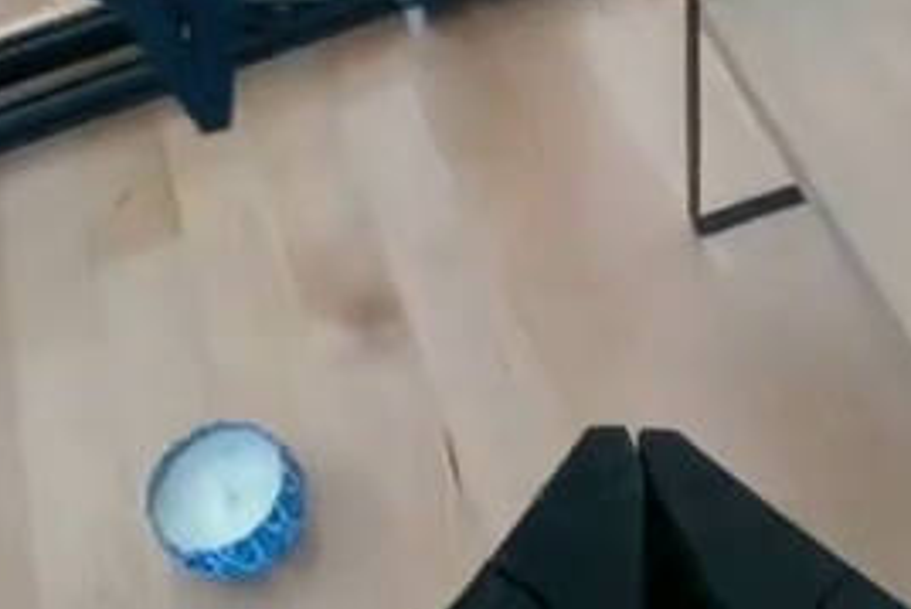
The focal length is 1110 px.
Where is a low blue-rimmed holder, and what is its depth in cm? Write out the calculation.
Position in the image: (229, 495)
Edges: (147, 501), (304, 501)
Size in pixels = 304 − 147 = 157 px
True size ≈ 6.4 cm
Distance from the camera = focal length × true size / size in pixels = 1110 × 6.4 / 157 = 45.2 cm
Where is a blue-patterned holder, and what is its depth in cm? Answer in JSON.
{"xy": [239, 563], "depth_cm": 43.6}
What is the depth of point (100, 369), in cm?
52.8
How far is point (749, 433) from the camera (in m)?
0.47
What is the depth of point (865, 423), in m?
0.46
